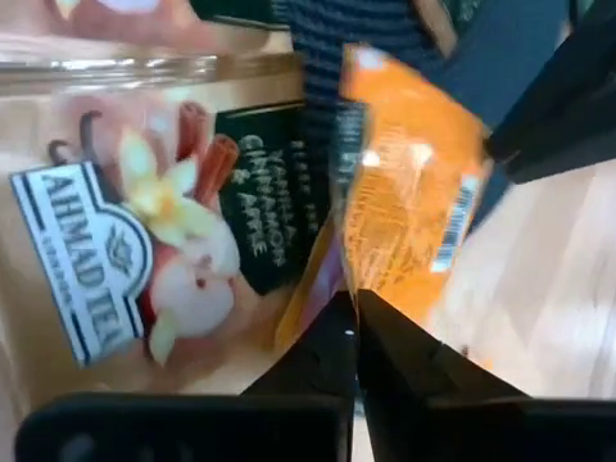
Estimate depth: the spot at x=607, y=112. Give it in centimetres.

Its depth is about 10.1 cm.

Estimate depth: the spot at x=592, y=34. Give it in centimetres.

Its depth is about 10.6 cm.

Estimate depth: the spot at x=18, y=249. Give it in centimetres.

Its depth is about 6.8 cm.

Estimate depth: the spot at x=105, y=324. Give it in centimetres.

Its depth is about 7.7 cm.

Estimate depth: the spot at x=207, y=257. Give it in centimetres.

Its depth is about 9.1 cm.

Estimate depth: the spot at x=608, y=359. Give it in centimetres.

Its depth is about 31.3 cm.

